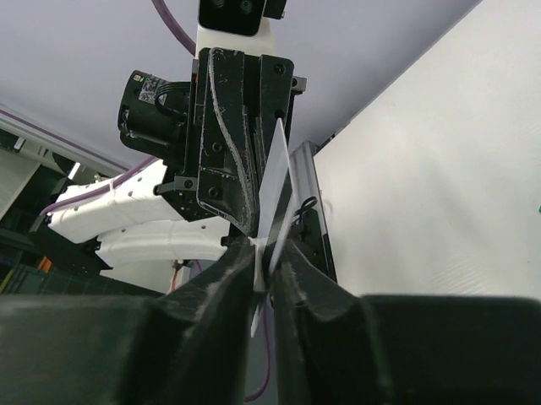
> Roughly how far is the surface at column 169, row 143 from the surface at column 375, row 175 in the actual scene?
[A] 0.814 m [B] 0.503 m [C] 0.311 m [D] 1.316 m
[C]
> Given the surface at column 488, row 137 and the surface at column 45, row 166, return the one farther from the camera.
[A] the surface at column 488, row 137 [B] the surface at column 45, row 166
[B]
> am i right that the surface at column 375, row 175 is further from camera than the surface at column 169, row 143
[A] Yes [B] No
[A]
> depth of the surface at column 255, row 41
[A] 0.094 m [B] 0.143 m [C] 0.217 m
[C]
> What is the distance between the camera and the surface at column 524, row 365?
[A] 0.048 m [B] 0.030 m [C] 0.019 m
[B]
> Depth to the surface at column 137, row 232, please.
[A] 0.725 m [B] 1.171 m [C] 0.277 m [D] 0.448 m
[D]
